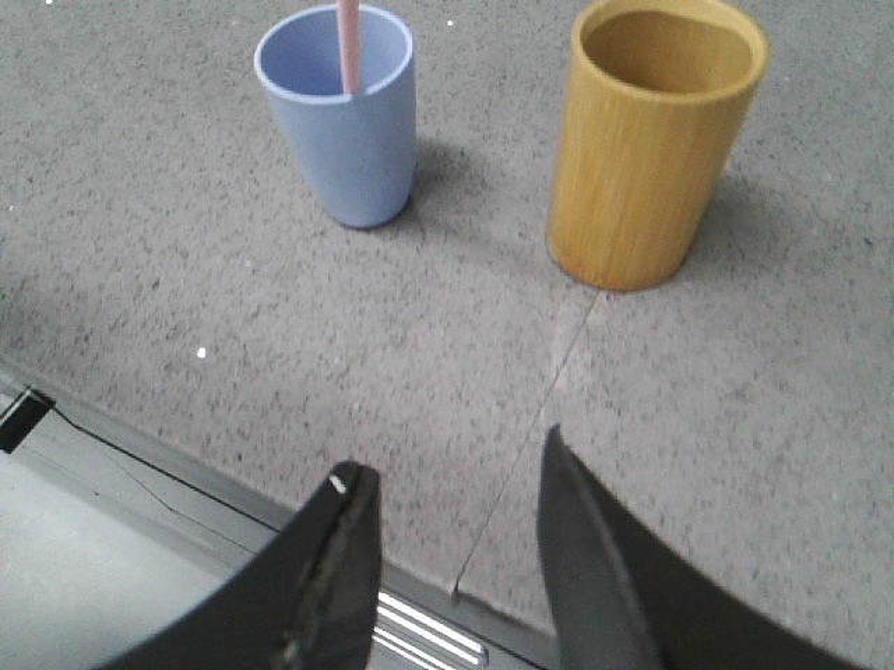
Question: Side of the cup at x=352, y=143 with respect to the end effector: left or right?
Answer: left

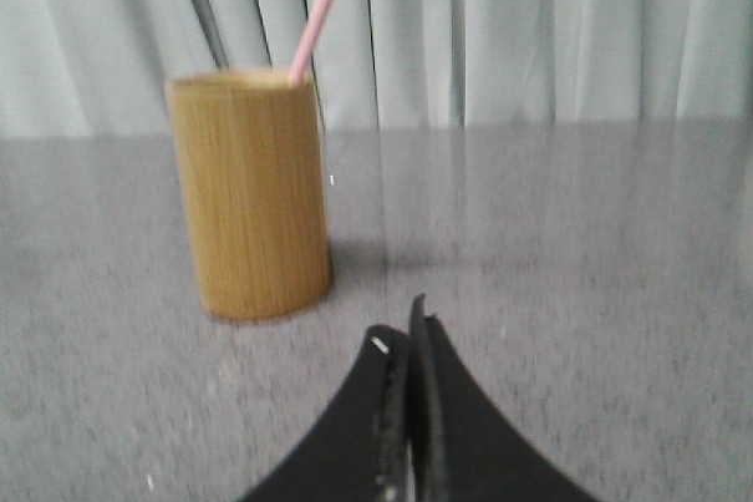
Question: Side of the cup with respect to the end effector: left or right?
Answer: left

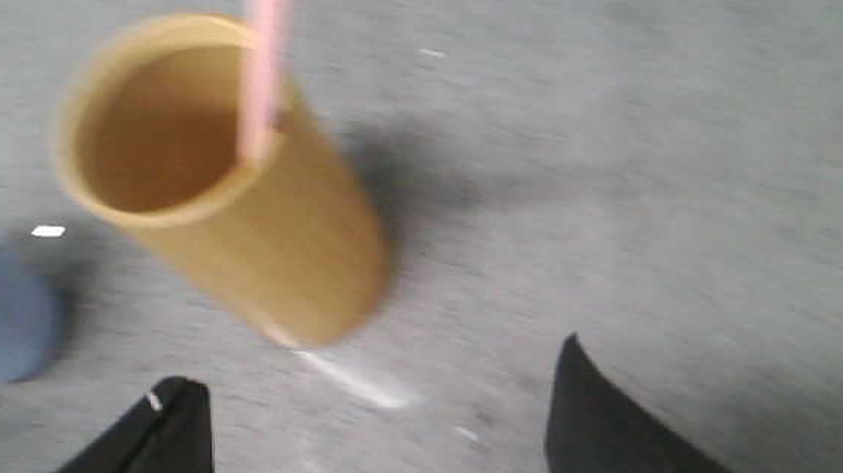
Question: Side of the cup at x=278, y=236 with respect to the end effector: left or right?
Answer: left

